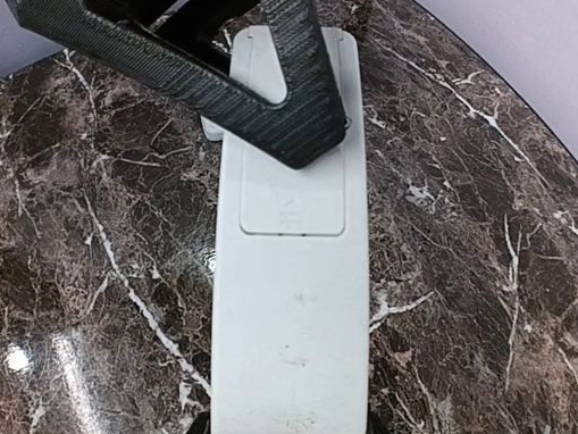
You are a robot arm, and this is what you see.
Let me know the depth of pixel (484, 33).
(A) 18.8 in
(B) 37.7 in
(C) 26.6 in
Answer: A
From the camera, how far is pixel (9, 197)?
(A) 6.4 in
(B) 12.5 in
(C) 24.5 in
(D) 3.3 in
Answer: B
Camera-wise, pixel (485, 151) or pixel (110, 425), which is closer?
(A) pixel (110, 425)
(B) pixel (485, 151)
Answer: A
Need depth of pixel (119, 277) from the camera.
(A) 5.6 in
(B) 8.0 in
(C) 11.4 in
Answer: C
Quick one: depth of pixel (396, 168)?
(A) 14.2 in
(B) 25.7 in
(C) 7.9 in
(D) 46.5 in
Answer: A
In this picture, how far from the camera is pixel (453, 26)?
(A) 20.6 in
(B) 31.2 in
Answer: A
What distance is there between pixel (110, 425) and pixel (119, 277)?
(A) 1.6 in
(B) 2.7 in
(C) 4.6 in
Answer: C
